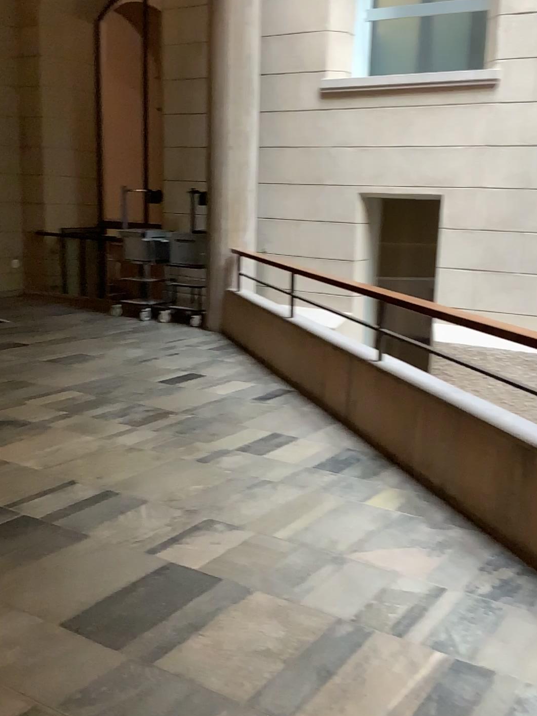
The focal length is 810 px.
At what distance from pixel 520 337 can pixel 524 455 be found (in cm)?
51

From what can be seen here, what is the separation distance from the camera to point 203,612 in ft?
9.64

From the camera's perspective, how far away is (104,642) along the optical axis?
2721 mm

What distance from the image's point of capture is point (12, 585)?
3.12 metres

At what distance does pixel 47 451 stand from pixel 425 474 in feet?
6.99

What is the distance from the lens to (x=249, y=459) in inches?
182

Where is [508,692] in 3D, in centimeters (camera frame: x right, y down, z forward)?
(74, 103, 248)

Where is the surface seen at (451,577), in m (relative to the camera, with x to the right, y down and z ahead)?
(0.73, 0.88, 3.24)

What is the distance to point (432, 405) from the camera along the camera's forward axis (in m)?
4.29

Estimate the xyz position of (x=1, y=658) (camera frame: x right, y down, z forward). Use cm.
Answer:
(-86, 96, 262)

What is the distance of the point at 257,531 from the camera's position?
3665 mm

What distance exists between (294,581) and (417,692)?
31.8 inches

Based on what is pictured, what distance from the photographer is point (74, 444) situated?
189 inches

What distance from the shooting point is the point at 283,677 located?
2550 millimetres

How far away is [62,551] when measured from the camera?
343 centimetres
